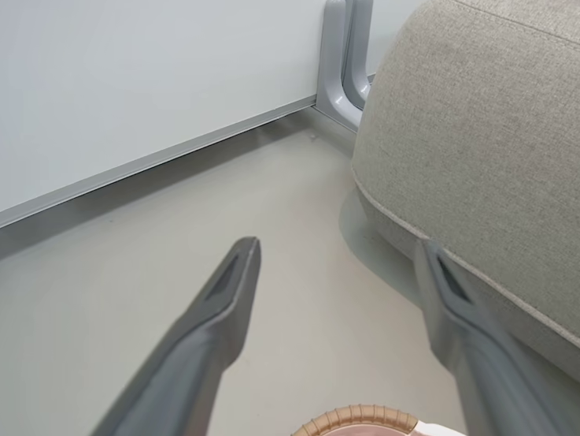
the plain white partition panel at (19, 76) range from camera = 38.9cm
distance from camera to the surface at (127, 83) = 46.4cm
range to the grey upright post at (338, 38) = 62.3cm
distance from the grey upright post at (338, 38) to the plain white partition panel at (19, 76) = 44.1cm
